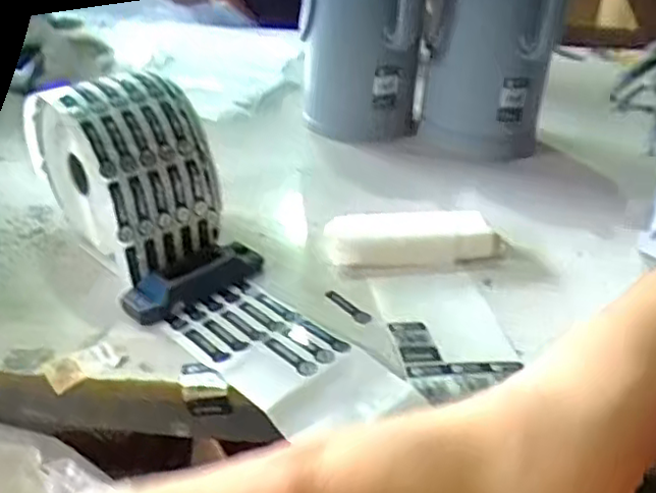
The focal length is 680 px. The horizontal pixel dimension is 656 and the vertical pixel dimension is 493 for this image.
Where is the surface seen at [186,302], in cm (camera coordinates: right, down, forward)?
(-12.2, 4.8, 58.9)

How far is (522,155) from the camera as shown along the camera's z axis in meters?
0.88

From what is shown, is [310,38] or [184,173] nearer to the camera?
[184,173]

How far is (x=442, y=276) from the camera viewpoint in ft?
2.07

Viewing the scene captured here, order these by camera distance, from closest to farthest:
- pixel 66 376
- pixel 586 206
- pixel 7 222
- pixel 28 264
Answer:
pixel 66 376, pixel 28 264, pixel 7 222, pixel 586 206

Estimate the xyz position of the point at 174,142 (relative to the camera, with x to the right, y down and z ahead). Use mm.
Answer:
(-138, -94, 609)

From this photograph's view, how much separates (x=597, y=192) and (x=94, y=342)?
1.979 ft

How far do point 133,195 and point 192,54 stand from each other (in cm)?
93.3

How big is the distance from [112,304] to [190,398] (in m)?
0.12

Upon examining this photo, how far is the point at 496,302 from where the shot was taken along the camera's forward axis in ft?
2.06

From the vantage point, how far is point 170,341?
0.55m

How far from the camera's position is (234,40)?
1.33m

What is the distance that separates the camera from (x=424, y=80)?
2.986 ft

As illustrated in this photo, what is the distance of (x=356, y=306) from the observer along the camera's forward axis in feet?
1.96

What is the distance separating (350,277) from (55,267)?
27.8cm

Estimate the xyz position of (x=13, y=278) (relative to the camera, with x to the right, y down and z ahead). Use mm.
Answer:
(-288, 29, 623)

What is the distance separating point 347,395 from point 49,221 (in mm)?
387

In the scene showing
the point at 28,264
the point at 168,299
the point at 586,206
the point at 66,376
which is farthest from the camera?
the point at 586,206

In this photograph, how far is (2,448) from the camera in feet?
1.71

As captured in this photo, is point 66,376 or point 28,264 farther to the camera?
point 28,264

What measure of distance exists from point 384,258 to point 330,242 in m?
0.06

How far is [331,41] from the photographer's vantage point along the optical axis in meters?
0.87

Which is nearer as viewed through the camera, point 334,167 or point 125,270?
point 125,270
